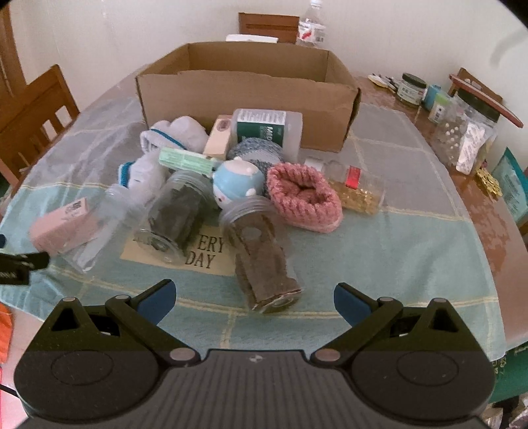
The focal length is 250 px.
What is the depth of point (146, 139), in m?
0.279
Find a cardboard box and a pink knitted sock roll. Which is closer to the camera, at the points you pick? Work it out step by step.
Cardboard box: at (202, 81), depth ~ 25.7 cm
Pink knitted sock roll: at (301, 194), depth ~ 19.3 cm
Comparison: 19.3 < 25.7
Closer to the camera: pink knitted sock roll
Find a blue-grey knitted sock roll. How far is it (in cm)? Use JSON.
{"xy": [261, 152], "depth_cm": 25.4}
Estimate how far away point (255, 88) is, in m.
0.260
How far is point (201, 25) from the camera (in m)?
0.928
